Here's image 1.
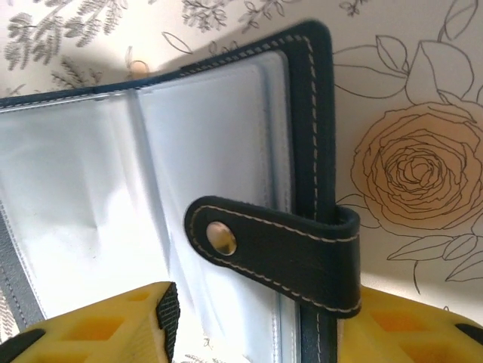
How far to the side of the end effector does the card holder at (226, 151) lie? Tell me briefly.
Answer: Roughly 0.7 cm left for the card holder at (226, 151).
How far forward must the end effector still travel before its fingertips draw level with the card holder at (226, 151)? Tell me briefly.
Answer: 2.4 cm from the fingertips.
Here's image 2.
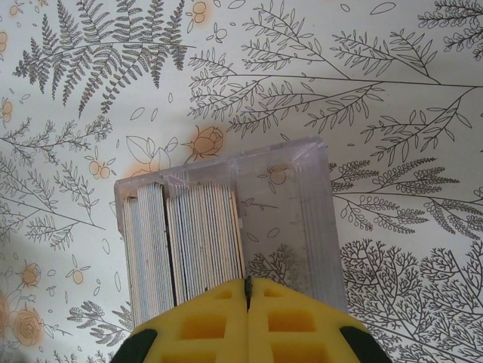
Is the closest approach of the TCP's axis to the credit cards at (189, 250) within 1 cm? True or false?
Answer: false
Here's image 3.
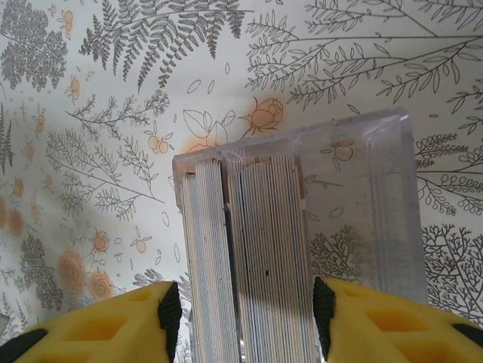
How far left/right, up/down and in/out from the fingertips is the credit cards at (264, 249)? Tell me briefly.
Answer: About 0.6 cm right, 0.7 cm up and 1.4 cm forward.
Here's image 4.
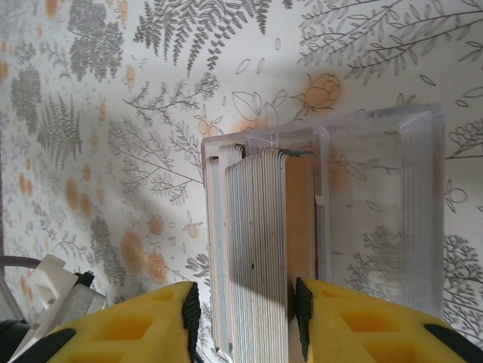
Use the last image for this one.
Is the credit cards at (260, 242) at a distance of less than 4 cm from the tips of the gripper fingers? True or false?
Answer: true
